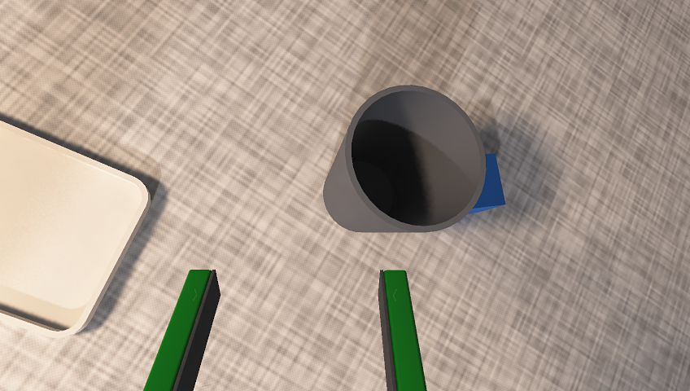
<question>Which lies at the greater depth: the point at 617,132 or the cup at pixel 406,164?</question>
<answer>The point at 617,132 is the more distant one.</answer>
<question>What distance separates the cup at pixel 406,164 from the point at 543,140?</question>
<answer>It comes to 0.139 metres.</answer>
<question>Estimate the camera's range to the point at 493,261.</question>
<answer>It's roughly 0.321 metres from the lens.</answer>
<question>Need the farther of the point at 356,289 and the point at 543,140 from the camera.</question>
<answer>The point at 543,140 is further.</answer>
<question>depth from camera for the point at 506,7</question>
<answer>Roughly 0.369 metres.</answer>
